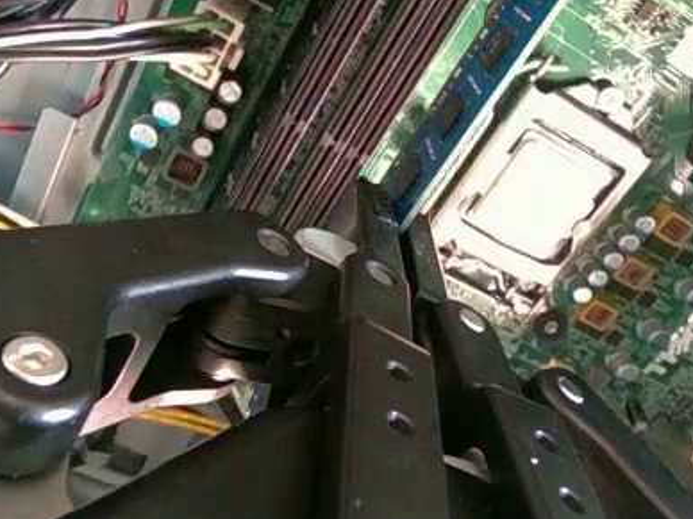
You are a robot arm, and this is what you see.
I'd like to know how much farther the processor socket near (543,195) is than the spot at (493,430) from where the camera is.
11.5 centimeters

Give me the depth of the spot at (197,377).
11.1 centimeters

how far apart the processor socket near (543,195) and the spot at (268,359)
12.6 centimeters

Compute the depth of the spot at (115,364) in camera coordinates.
9.6 centimeters

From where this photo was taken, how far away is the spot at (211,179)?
20.6 centimeters

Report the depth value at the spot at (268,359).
11.5 centimeters

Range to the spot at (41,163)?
21.2 centimeters

